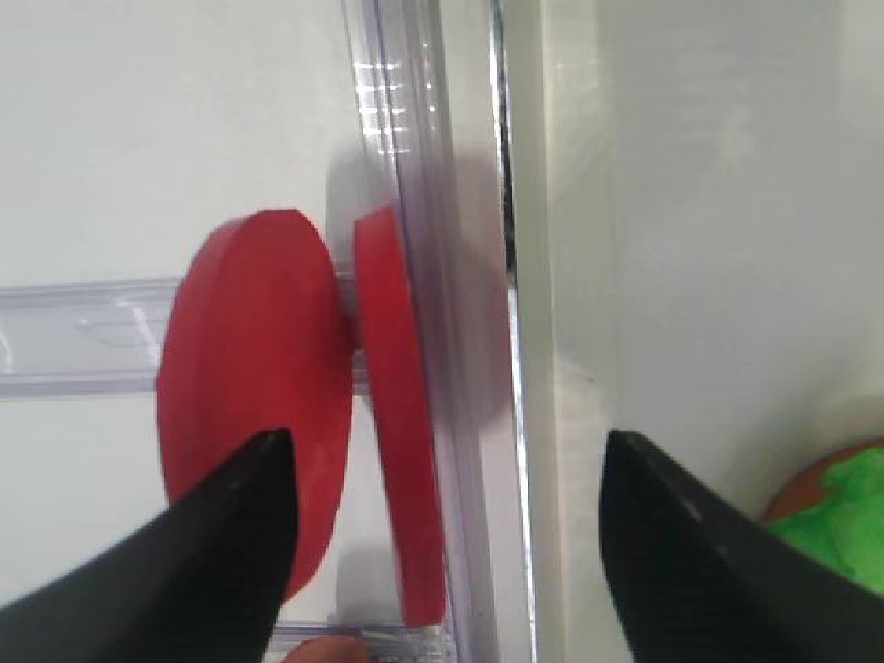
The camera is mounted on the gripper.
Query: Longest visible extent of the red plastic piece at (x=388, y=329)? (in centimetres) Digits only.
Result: 7.7
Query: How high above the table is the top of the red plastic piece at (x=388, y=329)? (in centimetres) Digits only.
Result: 8.2
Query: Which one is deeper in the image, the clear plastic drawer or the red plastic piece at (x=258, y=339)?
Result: clear plastic drawer
